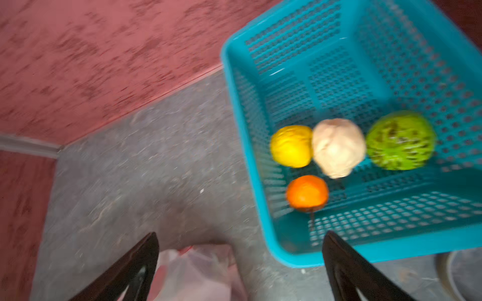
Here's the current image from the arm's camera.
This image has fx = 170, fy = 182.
(1) If you traced a finger across the picture starting from its left side, would it hit the yellow-green fruit @ (290, 145) after the green fruit @ (400, 137)?
Solution: no
(2) To move the view from the green fruit @ (400, 137) over to the yellow-green fruit @ (290, 145), should the frame pan right or left?
Solution: left
